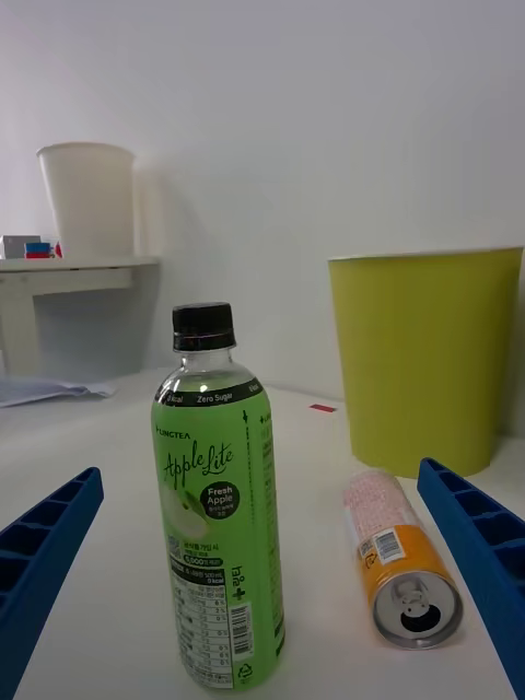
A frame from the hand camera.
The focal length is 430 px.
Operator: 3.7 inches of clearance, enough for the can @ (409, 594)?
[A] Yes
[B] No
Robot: A
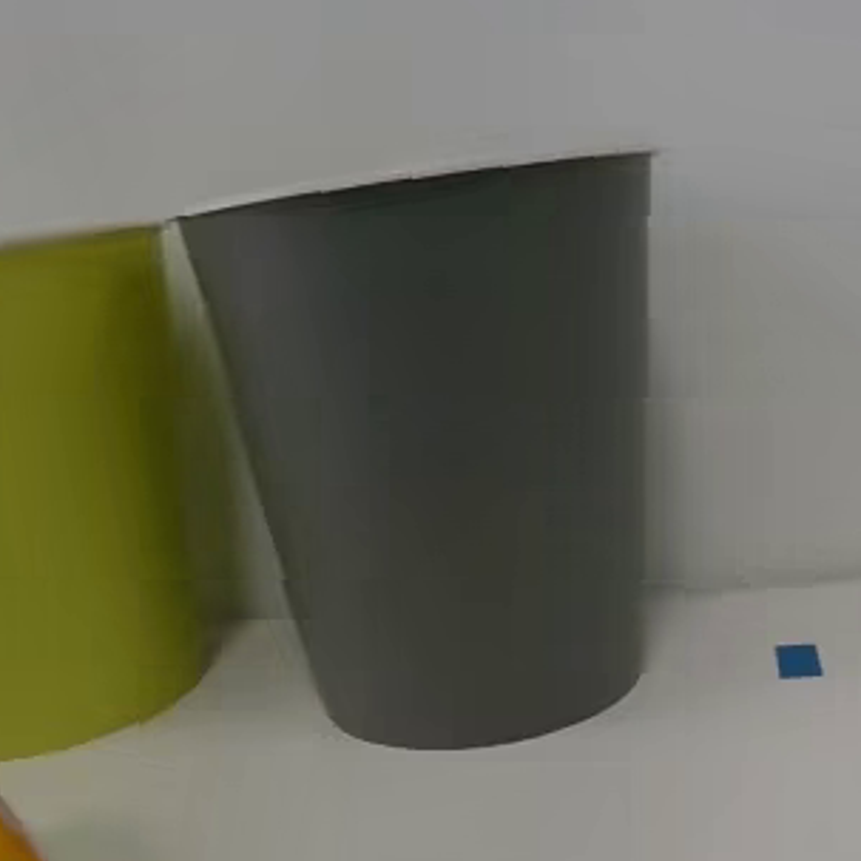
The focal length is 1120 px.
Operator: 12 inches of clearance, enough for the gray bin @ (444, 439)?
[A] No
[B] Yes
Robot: B
